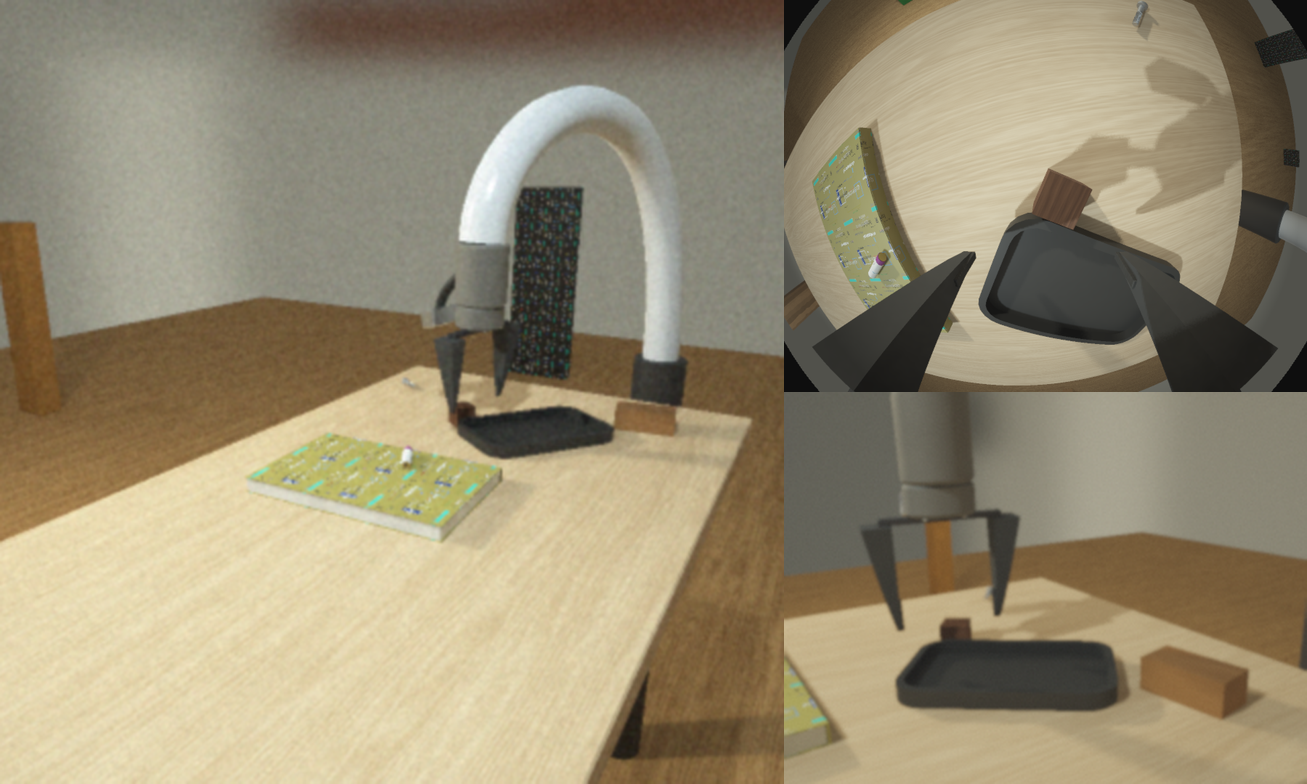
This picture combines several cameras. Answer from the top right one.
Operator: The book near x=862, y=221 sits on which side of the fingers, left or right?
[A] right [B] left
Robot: B
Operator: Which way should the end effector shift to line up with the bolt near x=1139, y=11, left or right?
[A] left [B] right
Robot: B
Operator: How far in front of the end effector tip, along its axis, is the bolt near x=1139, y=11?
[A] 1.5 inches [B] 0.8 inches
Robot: A
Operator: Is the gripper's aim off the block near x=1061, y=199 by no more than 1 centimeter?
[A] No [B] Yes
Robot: A
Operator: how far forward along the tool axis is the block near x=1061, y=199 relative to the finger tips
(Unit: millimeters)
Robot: 11 millimeters
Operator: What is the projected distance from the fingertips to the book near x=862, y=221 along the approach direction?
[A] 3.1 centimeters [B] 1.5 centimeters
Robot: B
